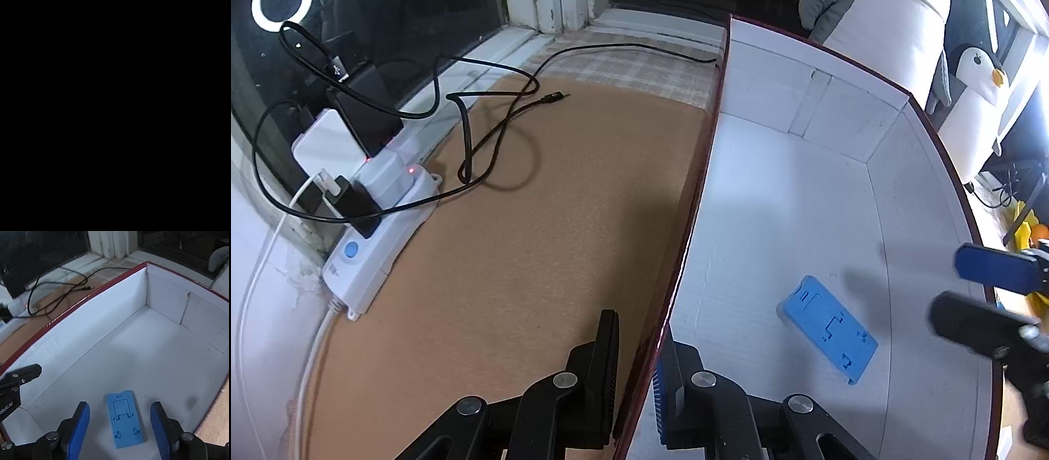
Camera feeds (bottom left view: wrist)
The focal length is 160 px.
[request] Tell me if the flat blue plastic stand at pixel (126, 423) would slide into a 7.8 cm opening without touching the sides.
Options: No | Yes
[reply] Yes
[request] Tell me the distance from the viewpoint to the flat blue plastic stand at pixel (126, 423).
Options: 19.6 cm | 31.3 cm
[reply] 19.6 cm
